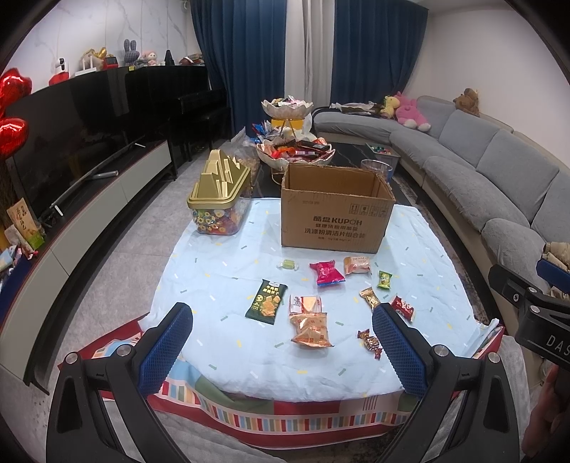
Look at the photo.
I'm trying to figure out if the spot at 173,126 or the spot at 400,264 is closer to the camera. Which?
The spot at 400,264

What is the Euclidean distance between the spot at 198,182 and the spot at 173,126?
1601 mm

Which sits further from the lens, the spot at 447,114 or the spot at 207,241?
The spot at 447,114

